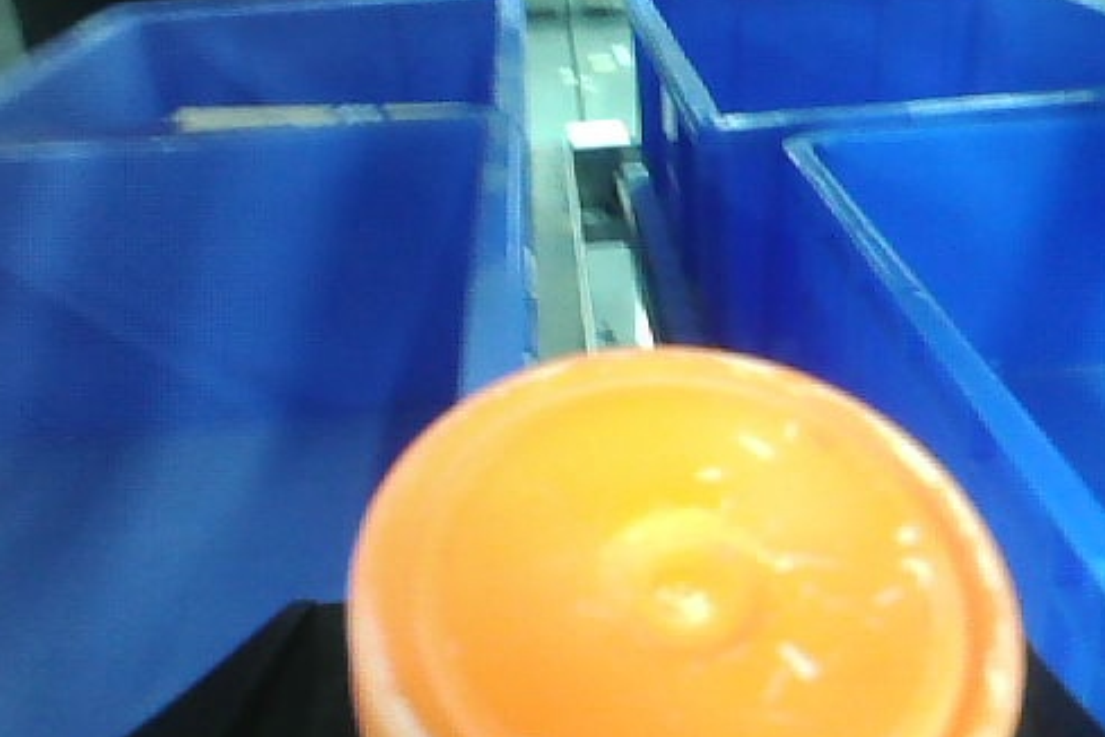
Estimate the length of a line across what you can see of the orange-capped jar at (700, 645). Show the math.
Physical size ≈ 4.9 cm
Opposite edges: (351, 645), (1024, 645)
Apparent size = 1024 − 351 = 673 px
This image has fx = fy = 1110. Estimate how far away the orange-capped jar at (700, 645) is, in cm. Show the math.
Depth = focal length × physical size / apparent size = 1110 × 4.9 / 673 = 8.1 cm
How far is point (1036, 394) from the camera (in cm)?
65.4
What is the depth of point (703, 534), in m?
0.09
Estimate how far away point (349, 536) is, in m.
0.55
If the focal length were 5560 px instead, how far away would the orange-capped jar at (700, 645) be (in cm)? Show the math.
Depth = focal length × physical size / apparent size = 5560 × 4.9 / 673 = 40.5 cm
